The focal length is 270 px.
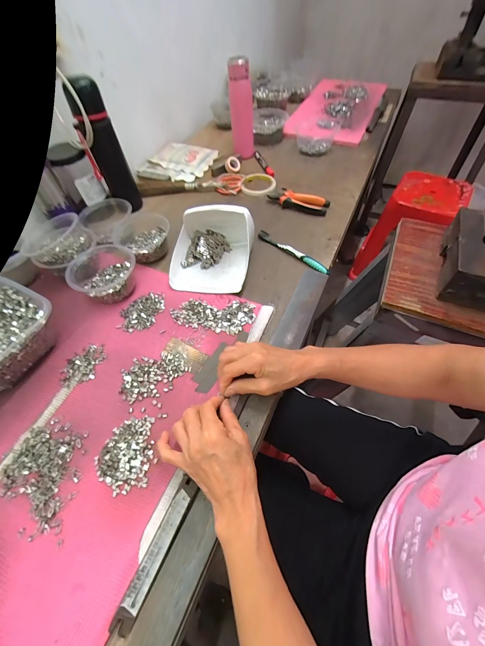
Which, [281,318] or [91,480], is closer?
[91,480]

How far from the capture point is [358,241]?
1527 mm

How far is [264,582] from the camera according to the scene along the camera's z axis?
0.257m

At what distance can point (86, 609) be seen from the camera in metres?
0.286

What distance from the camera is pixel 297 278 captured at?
0.524 meters

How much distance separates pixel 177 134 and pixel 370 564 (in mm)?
1118

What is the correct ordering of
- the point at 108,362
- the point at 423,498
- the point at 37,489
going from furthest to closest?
1. the point at 108,362
2. the point at 37,489
3. the point at 423,498

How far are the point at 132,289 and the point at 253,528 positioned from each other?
424mm

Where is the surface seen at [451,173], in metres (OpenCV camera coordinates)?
(1.035, -0.744, 1.299)

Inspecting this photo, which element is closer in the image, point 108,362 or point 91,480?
point 91,480

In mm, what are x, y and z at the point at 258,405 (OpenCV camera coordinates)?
(25, 120, 404)

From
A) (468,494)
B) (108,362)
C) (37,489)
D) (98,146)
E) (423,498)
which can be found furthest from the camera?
(98,146)

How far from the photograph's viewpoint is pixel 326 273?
0.526m

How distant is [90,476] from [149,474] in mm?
75

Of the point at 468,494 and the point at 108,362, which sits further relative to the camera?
the point at 108,362

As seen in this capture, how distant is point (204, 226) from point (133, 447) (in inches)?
17.58

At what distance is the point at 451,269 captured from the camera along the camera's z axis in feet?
1.597

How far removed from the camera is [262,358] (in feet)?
1.143

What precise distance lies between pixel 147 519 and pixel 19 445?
207 mm

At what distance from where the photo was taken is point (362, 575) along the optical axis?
37.8 cm

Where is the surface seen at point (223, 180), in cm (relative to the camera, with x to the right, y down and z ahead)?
(-5.0, -39.1, 72.8)

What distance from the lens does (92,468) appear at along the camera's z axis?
1.174 ft

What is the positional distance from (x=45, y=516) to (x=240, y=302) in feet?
1.264
